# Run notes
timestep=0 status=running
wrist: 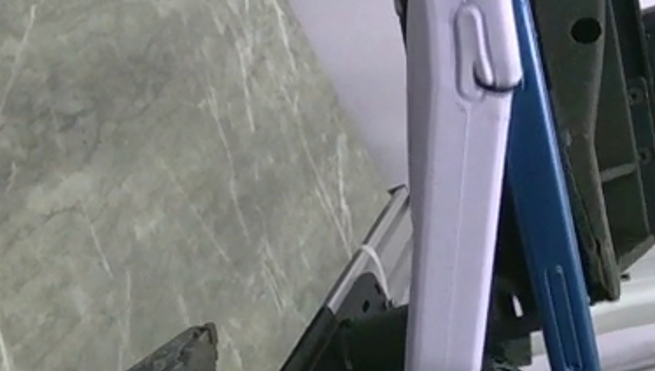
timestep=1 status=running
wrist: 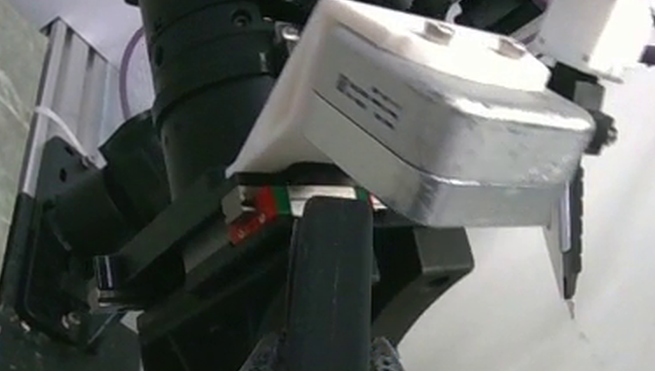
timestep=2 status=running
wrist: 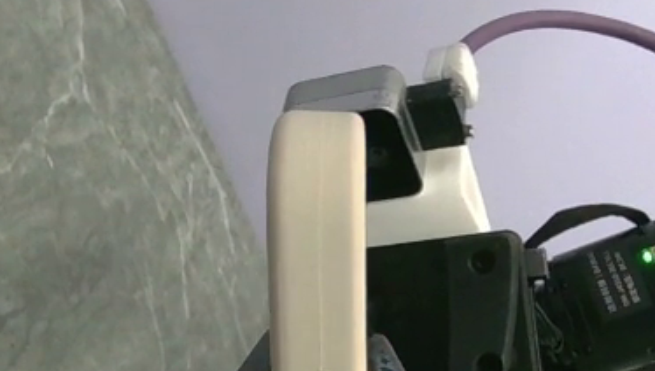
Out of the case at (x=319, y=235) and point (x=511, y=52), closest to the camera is the case at (x=319, y=235).
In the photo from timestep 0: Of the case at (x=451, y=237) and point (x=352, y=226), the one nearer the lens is the case at (x=451, y=237).
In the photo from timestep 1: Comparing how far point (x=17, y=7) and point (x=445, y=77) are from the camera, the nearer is point (x=445, y=77).
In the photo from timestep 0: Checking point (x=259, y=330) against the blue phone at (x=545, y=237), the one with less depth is the blue phone at (x=545, y=237).
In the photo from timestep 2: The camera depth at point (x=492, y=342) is 21.4 centimetres.
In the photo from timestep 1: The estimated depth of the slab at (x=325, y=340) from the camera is 10.5 centimetres.
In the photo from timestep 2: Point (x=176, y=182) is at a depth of 65.2 centimetres.
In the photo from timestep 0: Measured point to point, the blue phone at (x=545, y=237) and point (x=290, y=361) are 40.7 centimetres apart.
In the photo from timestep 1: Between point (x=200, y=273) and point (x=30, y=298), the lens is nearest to point (x=200, y=273).
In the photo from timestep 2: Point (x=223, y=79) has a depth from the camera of 77.0 centimetres.
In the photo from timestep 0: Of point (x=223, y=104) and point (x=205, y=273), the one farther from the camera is point (x=223, y=104).
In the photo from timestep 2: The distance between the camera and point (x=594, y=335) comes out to 29.5 centimetres.
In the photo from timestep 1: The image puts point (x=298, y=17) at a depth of 23.6 centimetres.
